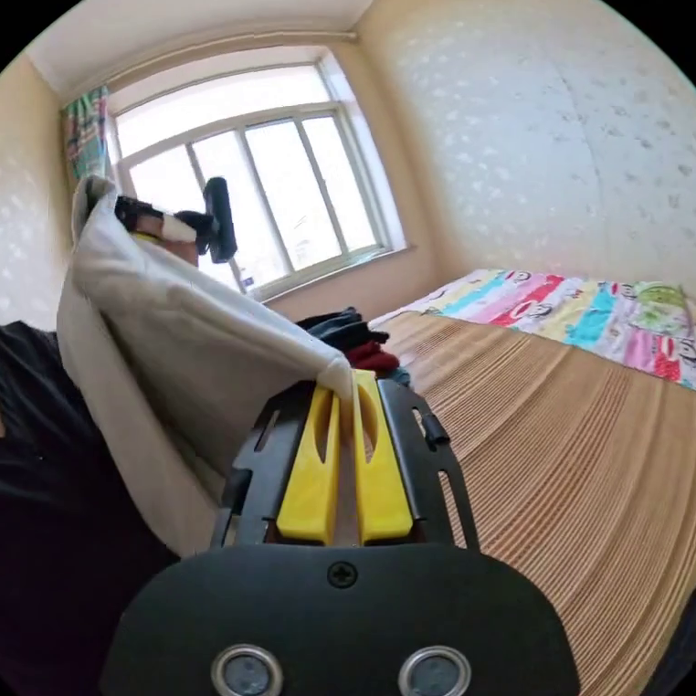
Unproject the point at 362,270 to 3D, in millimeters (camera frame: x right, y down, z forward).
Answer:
(103, -556, 1809)

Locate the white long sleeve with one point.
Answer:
(177, 342)

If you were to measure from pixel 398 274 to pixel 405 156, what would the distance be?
0.983 metres

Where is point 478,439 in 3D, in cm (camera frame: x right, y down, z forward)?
(29.2, 19.7, 50.3)

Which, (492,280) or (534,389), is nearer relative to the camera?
(534,389)

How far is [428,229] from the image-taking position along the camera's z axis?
1.930 m

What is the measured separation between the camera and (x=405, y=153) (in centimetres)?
171.0

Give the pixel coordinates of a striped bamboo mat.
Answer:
[597, 460]

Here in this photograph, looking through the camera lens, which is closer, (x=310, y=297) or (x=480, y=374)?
(x=480, y=374)

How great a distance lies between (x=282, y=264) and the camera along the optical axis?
70.96 inches

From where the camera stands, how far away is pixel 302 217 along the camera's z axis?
178.4cm

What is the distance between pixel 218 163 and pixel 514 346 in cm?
205.3

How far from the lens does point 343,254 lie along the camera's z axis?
1956 mm

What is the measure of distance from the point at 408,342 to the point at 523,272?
3.362 feet

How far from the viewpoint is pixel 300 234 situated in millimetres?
1808

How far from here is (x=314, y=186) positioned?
175.2cm

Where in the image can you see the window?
(269,195)

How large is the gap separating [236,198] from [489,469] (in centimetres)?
199.5

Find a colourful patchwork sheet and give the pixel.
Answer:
(599, 317)

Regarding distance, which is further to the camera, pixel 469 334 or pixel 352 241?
pixel 352 241

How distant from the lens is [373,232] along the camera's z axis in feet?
6.681
